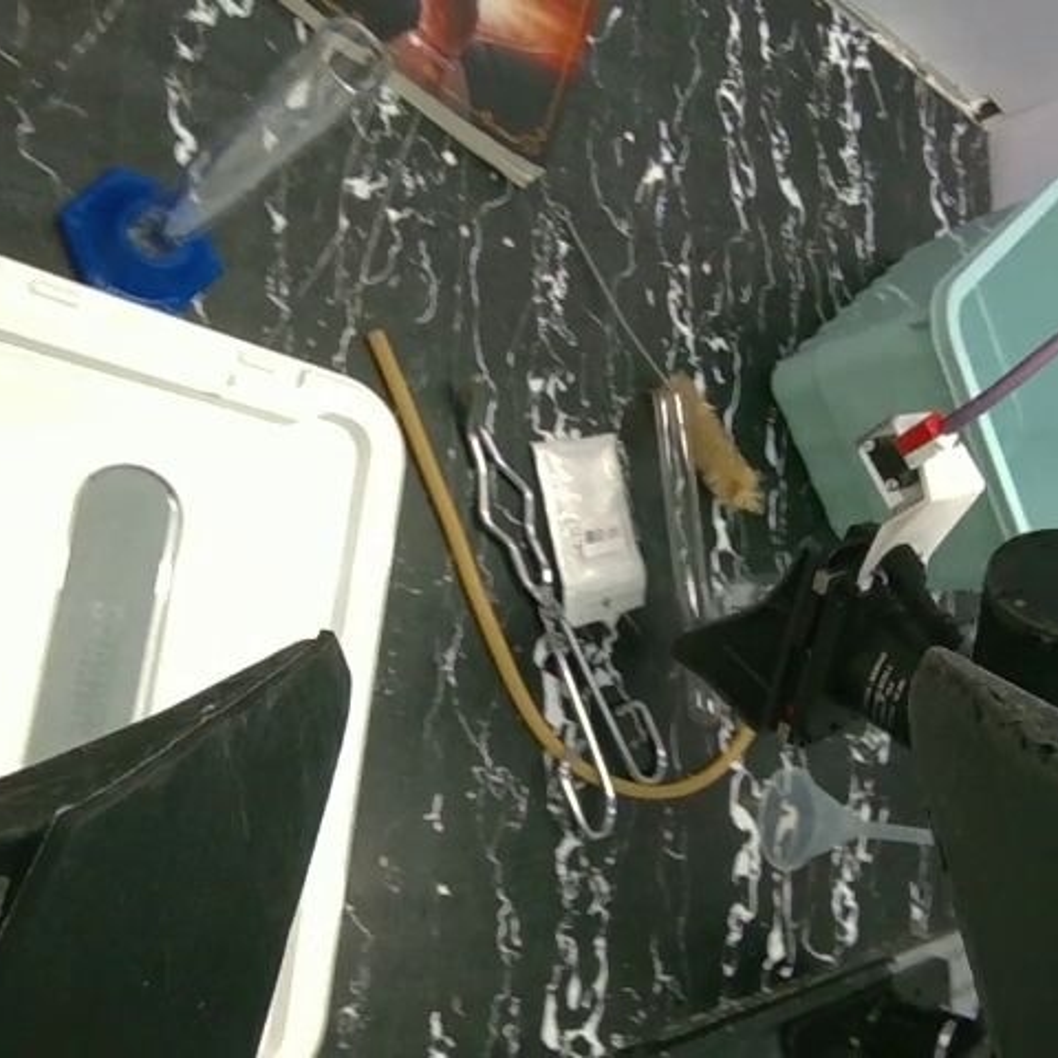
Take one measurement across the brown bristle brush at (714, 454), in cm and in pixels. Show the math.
Real size ≈ 9.4 cm
Edges: (666, 381), (754, 513)
Apparent size = √((754 - 666)² + (513 - 381)²) = 159 px
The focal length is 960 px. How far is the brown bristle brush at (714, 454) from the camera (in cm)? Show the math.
Distance from the camera = focal length · real size / apparent size = 960 · 9.4 / 159 = 56.8 cm
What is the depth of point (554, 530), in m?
0.488
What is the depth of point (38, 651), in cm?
31.3
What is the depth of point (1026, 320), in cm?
75.5
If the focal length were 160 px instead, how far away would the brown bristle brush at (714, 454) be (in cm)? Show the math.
Distance from the camera = focal length · real size / apparent size = 160 · 9.4 / 159 = 9.5 cm
